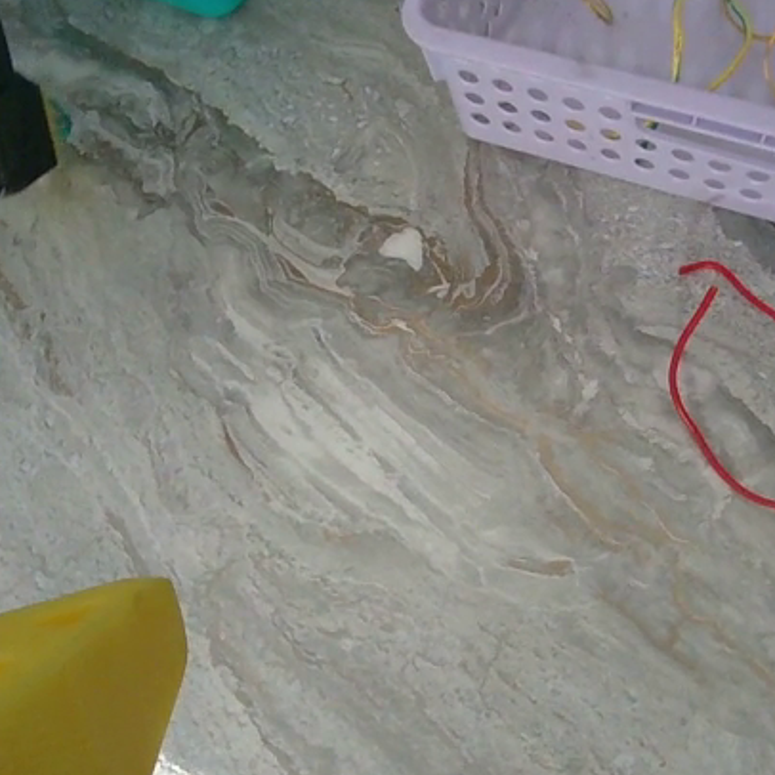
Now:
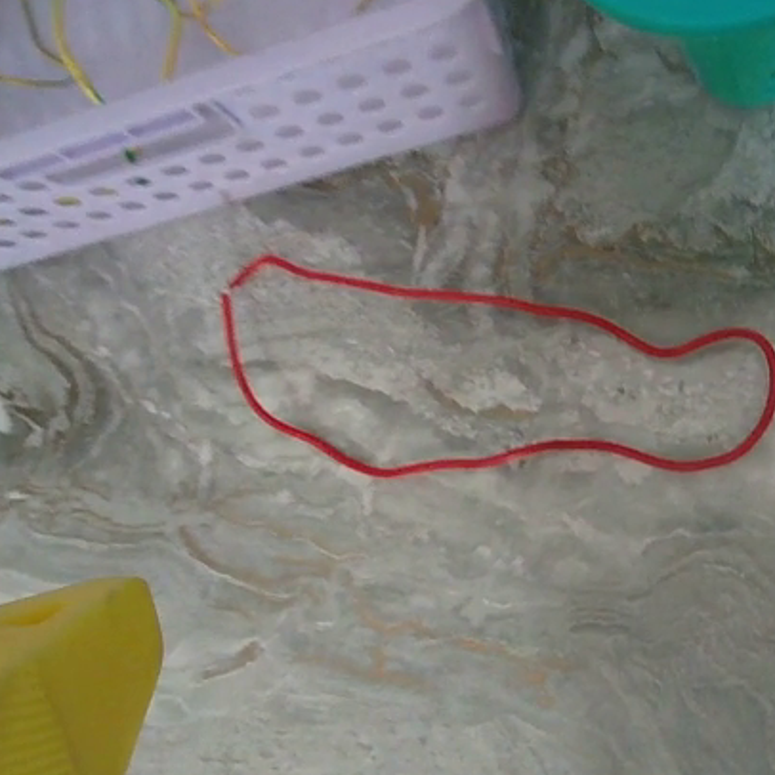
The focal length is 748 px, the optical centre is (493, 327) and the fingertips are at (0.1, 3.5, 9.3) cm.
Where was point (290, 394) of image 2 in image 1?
[688, 386]
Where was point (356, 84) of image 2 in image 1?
out of view
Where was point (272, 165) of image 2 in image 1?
out of view
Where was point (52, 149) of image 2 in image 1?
[692, 113]
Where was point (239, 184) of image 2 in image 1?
[740, 199]
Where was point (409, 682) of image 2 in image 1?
[692, 669]
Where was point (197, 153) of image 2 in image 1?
[756, 167]
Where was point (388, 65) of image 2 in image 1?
out of view
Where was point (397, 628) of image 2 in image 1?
[701, 622]
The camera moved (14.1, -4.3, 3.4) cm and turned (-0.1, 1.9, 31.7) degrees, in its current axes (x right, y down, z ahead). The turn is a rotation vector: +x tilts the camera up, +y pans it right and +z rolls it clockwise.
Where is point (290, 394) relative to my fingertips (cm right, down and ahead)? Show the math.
Same point in image 1: (688, 386)
Lens distortion: small
Corrected for the turn = (688, 386) rotated by (0.1, -1.9, -31.7) degrees = (664, 281)
Parallax in x = 664 - 290 = 374 px
Pixels from centre = 664 - 493 = 171 px
Depth = (focal length · move right - pixels from centre · move ahead) / parallax = (748 · 14.1 - 171 · 3.4) / 374 = (10546.8 - 581.4) / 374 = 9965.4 / 374 = 26.6 cm
Right of the camera = (x - centre x) · depth / focal length = (290 - 493) · 26.6 / 748 = -7.2 cm
Down from the camera = (y - centre y) · depth / focal length = (394 - 327) · 26.6 / 748 = 2.4 cm
Offset = (right, down, depth) - fingertips = (-7.2, 2.4, 26.6) - (0.1, 3.5, 9.3) = (-7.3, -1.1, 17.3) cm
Is that point where the fingertips would close? no
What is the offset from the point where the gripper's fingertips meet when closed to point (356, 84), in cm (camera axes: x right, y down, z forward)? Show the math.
Same point in image 1: out of view, so can't triangulate
Depth by eye ≈ 21.7 cm
Right of the camera = (x - centre x) · depth / focal length = (356 - 493) · 21.7 / 748 = -4.0 cm
Down from the camera = (y - centre y) · depth / focal length = (84 - 327) · 21.7 / 748 = -7.0 cm
Offset = (right, down, depth) - fingertips = (-4.0, -7.0, 21.7) - (0.1, 3.5, 9.3) = (-4.1, -10.5, 12.4) cm
Is that point where the fingertips would close? no
